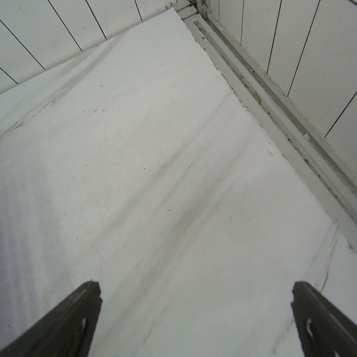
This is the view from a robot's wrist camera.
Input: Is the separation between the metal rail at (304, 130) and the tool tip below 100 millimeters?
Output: no
